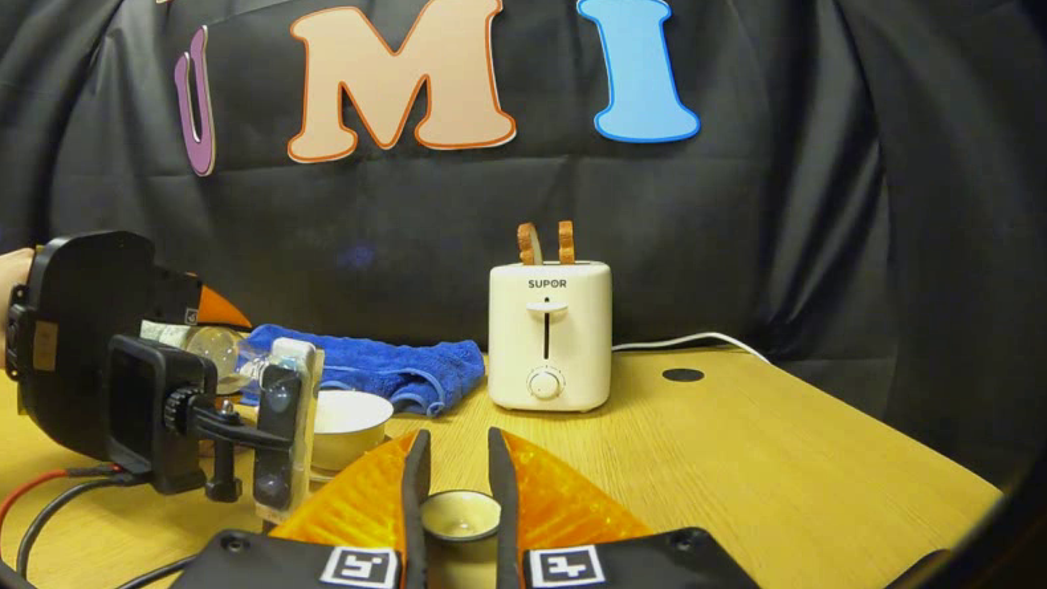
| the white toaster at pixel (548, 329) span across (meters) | 0.13 |
